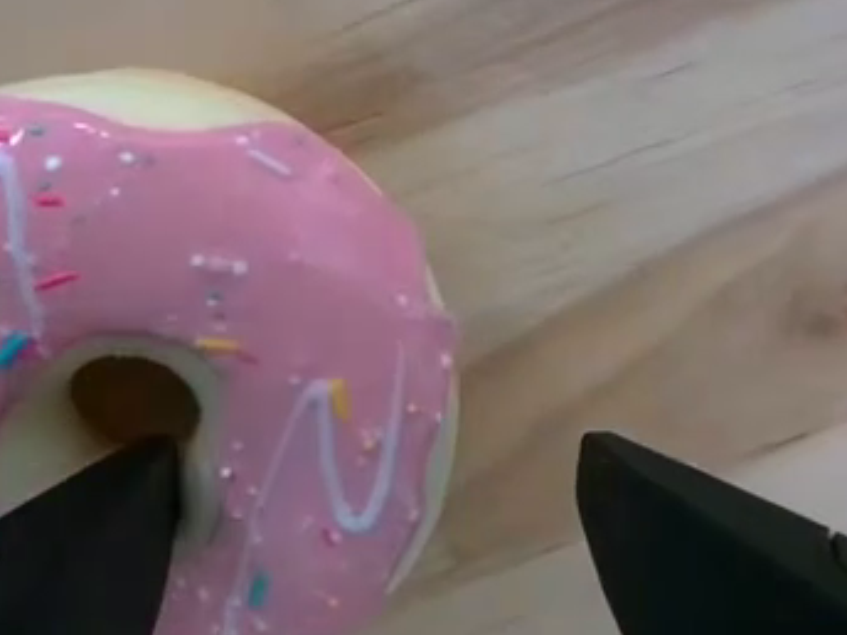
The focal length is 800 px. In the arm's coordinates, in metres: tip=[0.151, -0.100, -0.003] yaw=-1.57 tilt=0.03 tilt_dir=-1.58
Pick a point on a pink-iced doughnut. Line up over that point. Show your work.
Pink-iced doughnut: pixel (121, 380)
Spot straight below the gripper: (383, 461)
Offset right in the picture ≈ -0.032 m
Offset up in the picture ≈ 0.017 m
Picture right, in the arm's axes = (cos(yaw), sin(yaw)) = (cos(-1.57), sin(-1.57)) = (0.001, -1.000)
Picture up, in the arm's axes = (-sin(yaw), cos(yaw)) = (1.000, 0.001)
Move = offset right * picture right + offset up * picture up = -0.032 * (0.001, -1.000) + 0.017 * (1.000, 0.001) = (0.017, 0.032) m
Target = tip + move = (0.151, -0.100) + (0.017, 0.032) = (0.168, -0.068) m
Distance to move = sqrt(0.017^2 + 0.032^2) = 0.036 m
Lined up to begin with (within 0.02 m)? 0.036 >= 0.02, so no
